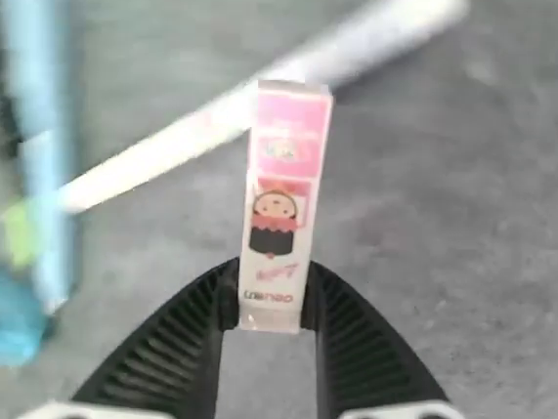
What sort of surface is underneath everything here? The things are above a mottled grey surface.
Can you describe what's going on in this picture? A dark two-fingered gripper holds up a small pink and white block printed with a cartoon character. Behind it, out of focus, a long white object lies diagonally across a grey surface. Some blue and green things are blurred along the left side.
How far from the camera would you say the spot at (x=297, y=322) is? 12.1 cm
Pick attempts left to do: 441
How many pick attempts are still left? 441 pick attempts
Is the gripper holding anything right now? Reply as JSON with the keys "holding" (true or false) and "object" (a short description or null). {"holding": true, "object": "small pink and white block with a cartoon character on it"}
